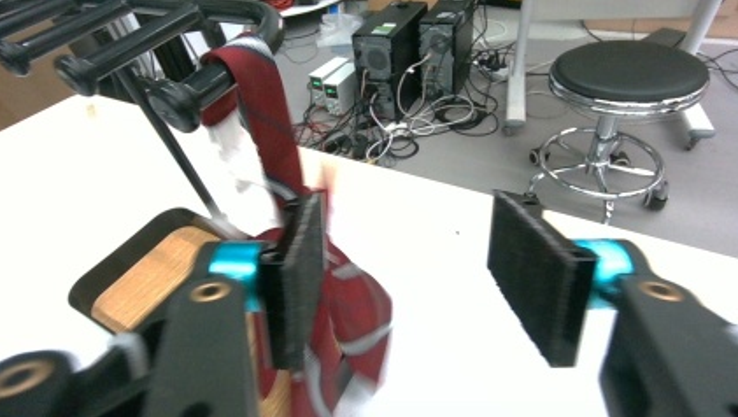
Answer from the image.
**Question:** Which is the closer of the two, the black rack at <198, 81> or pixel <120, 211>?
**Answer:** the black rack at <198, 81>

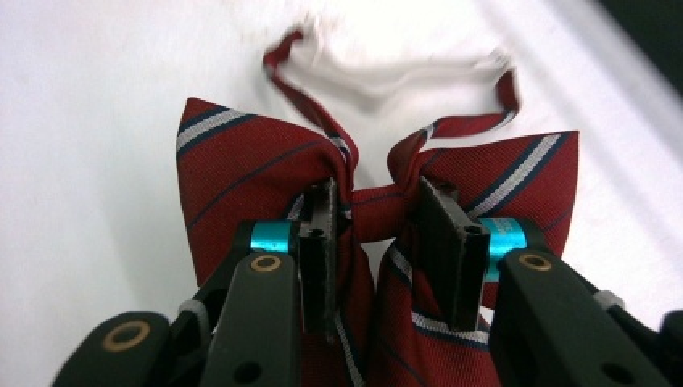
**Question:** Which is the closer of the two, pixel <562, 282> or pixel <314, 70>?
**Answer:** pixel <562, 282>

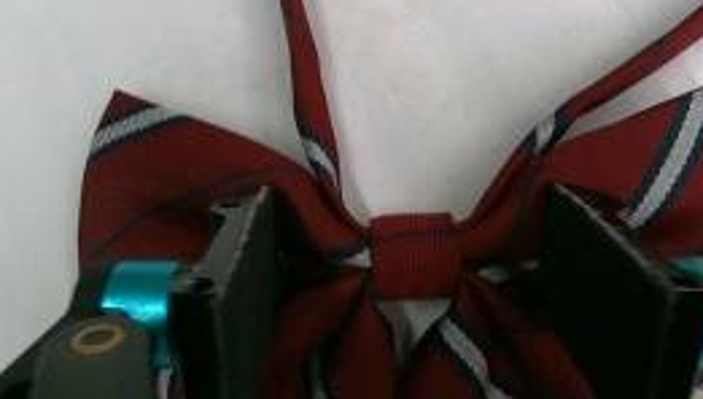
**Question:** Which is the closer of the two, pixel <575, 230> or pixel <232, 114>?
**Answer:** pixel <575, 230>

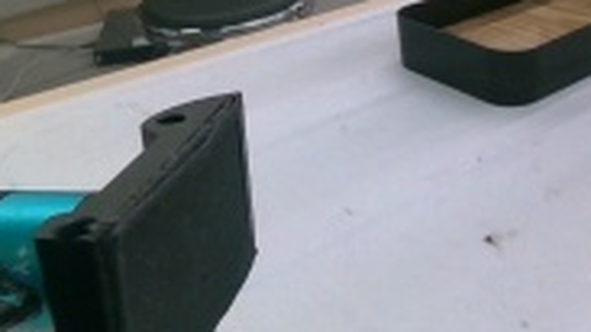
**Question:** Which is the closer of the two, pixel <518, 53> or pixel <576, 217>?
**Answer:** pixel <576, 217>

